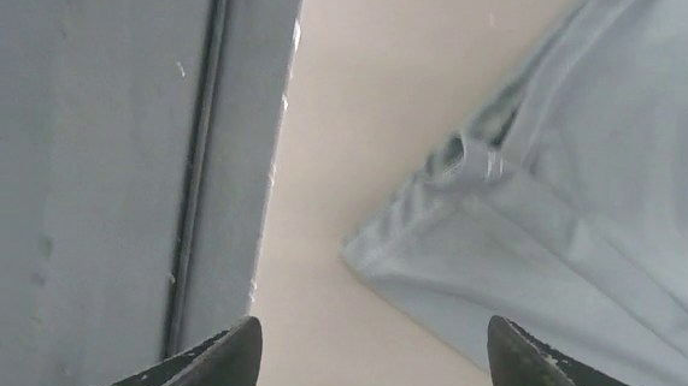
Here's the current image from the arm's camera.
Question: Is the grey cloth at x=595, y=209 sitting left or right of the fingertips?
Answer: right

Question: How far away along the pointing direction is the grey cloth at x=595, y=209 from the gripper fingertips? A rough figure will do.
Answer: around 0.10 m

